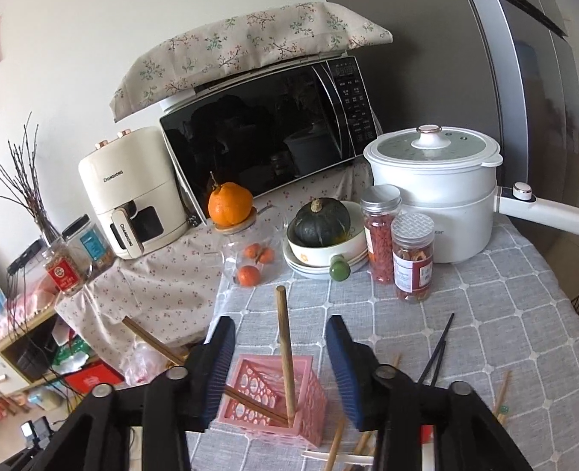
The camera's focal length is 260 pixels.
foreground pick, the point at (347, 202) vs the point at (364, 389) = The point at (364, 389).
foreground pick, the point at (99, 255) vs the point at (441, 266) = The point at (441, 266).
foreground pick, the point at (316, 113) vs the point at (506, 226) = The point at (506, 226).
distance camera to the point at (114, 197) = 50 centimeters.
